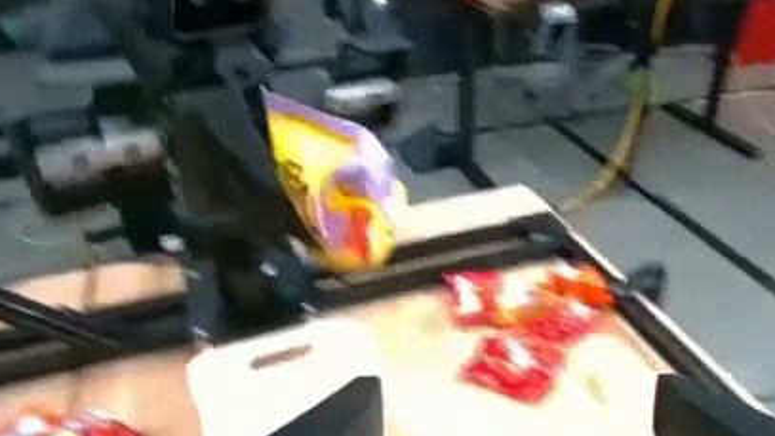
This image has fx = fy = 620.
Question: What would the red packet at column 515, row 364 measure tip to tip?
Answer: 0.083 meters.

Question: Compute the depth of the red packet at column 515, row 364 in camera coordinates.
Answer: 0.575 meters.

Question: For the red packet at column 515, row 364, is its width over 0.08 meters?
Answer: No.

